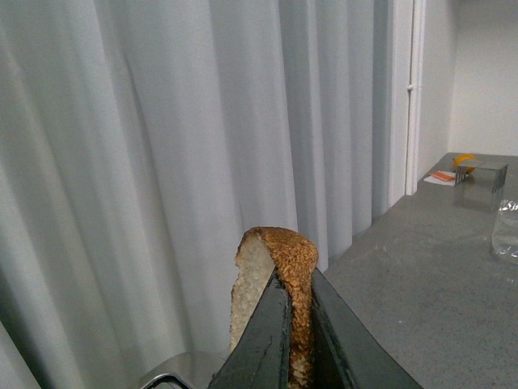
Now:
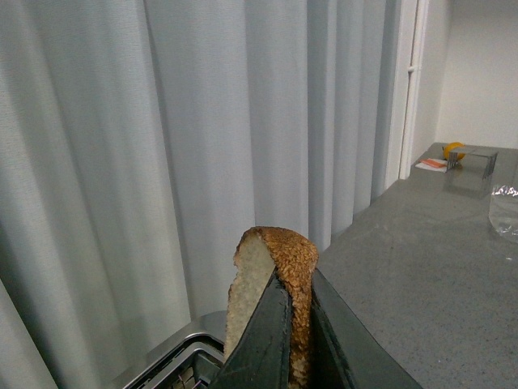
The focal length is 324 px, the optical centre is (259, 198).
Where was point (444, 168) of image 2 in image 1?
[453, 182]
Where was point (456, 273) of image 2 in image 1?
[450, 298]
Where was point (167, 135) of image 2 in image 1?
[157, 181]
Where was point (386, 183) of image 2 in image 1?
[390, 200]
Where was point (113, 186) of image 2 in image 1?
[105, 234]
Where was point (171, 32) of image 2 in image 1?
[153, 92]
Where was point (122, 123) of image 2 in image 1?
[109, 181]
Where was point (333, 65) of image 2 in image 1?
[318, 99]
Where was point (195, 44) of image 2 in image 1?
[175, 101]
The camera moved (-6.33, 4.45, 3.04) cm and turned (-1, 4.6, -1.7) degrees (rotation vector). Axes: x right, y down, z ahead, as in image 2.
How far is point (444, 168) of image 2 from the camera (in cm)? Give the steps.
Match in image 1: (453, 182)
Lens distortion: small
Corrected for the turn = (453, 182) rotated by (1, -4.6, 1.7) degrees = (420, 182)
Disparity in x = 420 - 444 = -24 px
Pixels from centre = 420 - 259 = 161 px
Depth = (focal length * move right - pixels from centre * move ahead) / disparity = (324 * (-6.33) - 161 * 3.04) / (-24) = (-2050.92 - 489.44) / (-24) = -2540.36 / (-24) = 105.8 cm
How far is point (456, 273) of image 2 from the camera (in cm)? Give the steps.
Match in image 1: (450, 298)
Lens distortion: small
Corrected for the turn = (450, 298) rotated by (1, -4.6, 1.7) degrees = (413, 293)
Disparity in x = 413 - 456 = -43 px
Pixels from centre = 413 - 259 = 154 px
Depth = (focal length * move right - pixels from centre * move ahead) / disparity = (324 * (-6.33) - 154 * 3.04) / (-43) = (-2050.92 - 468.16) / (-43) = -2519.08 / (-43) = 58.6 cm
